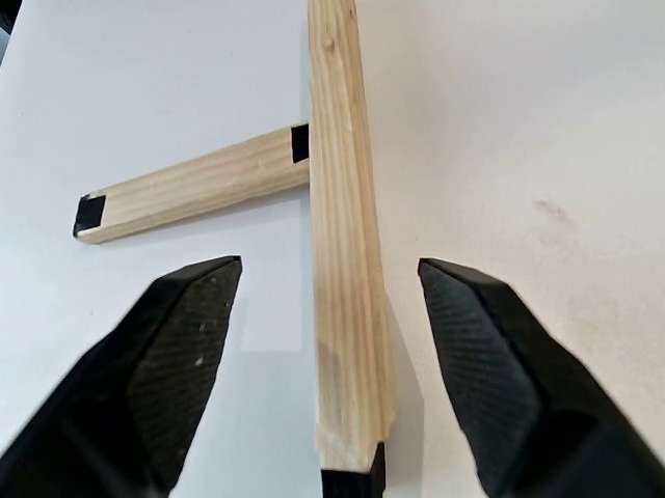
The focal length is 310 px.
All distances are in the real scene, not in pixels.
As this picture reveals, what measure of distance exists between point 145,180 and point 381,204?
4.45 inches

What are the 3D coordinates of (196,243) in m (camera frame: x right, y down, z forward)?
(-0.060, -0.006, 0.143)

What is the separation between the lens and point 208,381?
8.0 cm

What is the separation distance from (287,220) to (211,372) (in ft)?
0.24

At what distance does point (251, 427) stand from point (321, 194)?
3.39 inches

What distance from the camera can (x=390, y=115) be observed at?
146mm

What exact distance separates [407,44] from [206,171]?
11.8 centimetres

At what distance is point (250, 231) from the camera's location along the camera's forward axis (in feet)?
0.46

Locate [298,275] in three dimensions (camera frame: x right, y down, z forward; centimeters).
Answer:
(-1.3, 0.7, 12.9)

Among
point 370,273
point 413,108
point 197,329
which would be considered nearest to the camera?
point 197,329

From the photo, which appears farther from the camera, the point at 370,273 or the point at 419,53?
the point at 419,53

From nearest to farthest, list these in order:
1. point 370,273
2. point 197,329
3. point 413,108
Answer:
point 197,329
point 370,273
point 413,108

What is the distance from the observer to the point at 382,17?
16.7 cm

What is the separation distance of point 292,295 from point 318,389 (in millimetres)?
46

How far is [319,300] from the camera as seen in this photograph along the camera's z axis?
0.09 meters

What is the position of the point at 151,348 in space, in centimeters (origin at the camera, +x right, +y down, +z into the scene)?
(-3.2, 1.6, 5.7)

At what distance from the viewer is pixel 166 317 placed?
6.2 centimetres

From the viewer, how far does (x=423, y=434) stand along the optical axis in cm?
10.4

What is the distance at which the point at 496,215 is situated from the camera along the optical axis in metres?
0.12

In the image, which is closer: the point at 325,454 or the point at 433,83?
the point at 325,454

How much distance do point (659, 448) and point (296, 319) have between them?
0.12 metres

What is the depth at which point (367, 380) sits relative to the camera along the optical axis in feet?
0.28

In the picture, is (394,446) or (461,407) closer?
(461,407)
